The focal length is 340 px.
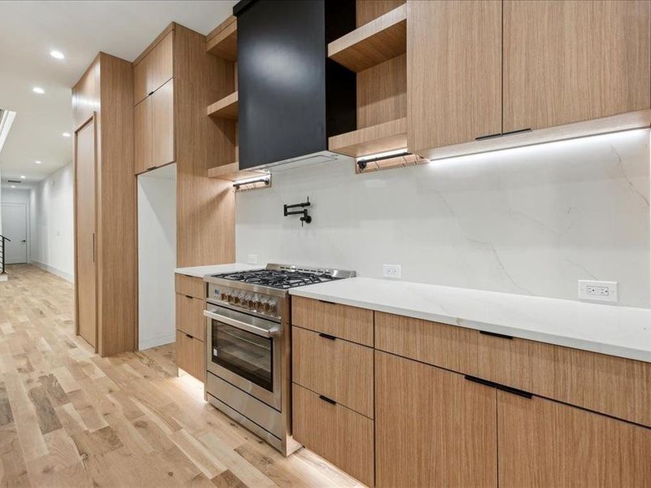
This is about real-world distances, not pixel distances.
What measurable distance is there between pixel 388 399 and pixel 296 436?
0.69 m

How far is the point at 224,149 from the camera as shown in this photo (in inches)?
129

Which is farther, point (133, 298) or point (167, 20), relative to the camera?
point (133, 298)

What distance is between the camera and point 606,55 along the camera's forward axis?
121 centimetres

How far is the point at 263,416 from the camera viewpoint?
2018 mm

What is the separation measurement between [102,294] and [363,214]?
2.70 meters

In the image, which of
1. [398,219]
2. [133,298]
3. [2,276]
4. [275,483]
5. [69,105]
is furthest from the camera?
[2,276]

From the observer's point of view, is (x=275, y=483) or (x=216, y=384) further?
(x=216, y=384)

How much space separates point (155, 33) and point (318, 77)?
1.96m

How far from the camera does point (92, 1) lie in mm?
2563

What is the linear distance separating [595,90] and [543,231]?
0.63 meters

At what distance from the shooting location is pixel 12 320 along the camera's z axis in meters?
4.59

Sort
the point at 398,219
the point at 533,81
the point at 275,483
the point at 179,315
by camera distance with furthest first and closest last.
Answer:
the point at 179,315, the point at 398,219, the point at 275,483, the point at 533,81

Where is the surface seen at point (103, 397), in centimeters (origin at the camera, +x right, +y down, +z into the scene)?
(-166, 115, 253)

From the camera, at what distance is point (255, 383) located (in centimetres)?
206

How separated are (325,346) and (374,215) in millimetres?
919

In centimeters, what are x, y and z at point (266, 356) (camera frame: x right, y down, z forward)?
(-35, 66, 200)

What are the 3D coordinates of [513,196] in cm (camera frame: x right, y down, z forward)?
(92, -23, 171)

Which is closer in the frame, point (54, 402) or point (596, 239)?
point (596, 239)

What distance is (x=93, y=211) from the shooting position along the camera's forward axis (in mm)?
3469

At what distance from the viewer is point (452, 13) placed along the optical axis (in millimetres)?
1528

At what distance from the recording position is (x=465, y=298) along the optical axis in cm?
163

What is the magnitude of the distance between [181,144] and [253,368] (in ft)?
6.60
